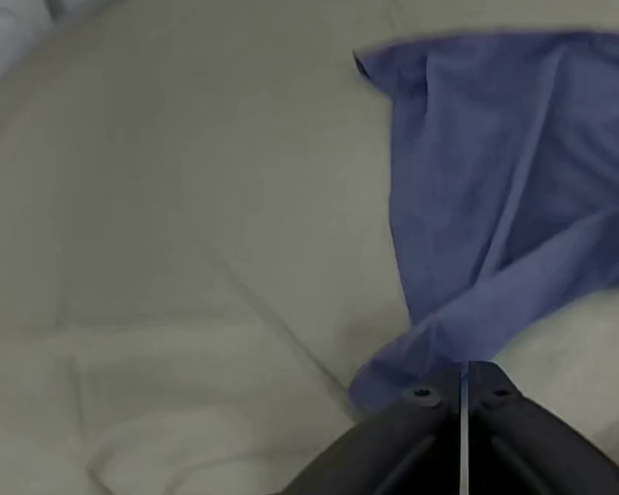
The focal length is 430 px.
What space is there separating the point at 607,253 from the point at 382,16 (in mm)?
457

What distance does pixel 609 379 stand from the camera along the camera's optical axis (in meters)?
0.202

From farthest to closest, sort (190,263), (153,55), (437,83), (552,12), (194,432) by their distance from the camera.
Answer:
(153,55)
(552,12)
(437,83)
(190,263)
(194,432)

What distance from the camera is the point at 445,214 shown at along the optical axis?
0.303m

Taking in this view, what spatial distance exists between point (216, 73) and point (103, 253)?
10.69 inches

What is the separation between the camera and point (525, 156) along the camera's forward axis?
0.315 metres

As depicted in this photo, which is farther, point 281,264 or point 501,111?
point 501,111

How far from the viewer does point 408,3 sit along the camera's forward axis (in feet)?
1.810

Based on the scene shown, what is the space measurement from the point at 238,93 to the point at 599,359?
1.418ft

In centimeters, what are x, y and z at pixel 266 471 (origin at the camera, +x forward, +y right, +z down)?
(23.1, -3.2, 12.5)

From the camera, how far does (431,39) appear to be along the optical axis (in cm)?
44.1

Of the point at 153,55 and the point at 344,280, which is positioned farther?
the point at 153,55

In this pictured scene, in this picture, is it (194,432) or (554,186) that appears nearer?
(194,432)

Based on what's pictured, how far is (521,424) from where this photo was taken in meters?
0.076

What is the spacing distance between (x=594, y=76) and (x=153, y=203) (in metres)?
0.460

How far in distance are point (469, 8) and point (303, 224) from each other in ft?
1.395

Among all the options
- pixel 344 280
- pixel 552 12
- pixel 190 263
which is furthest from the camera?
pixel 552 12

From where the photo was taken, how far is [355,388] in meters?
0.240

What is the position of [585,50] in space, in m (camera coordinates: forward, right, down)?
(0.387, 0.309, -0.229)

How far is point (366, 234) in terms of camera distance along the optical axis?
0.311 m

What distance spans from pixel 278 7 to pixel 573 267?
59.7cm

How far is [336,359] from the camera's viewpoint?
25.8cm

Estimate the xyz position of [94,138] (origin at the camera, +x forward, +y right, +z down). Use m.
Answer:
(0.485, -0.267, -0.115)
